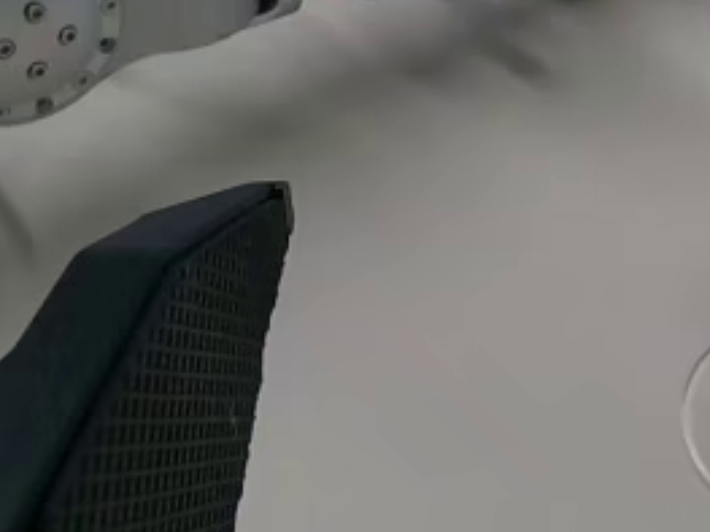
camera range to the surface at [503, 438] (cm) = 26.5
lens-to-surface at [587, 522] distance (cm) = 24.5
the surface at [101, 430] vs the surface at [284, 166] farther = surface at [284, 166]
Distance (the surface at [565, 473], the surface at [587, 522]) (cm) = 1.4
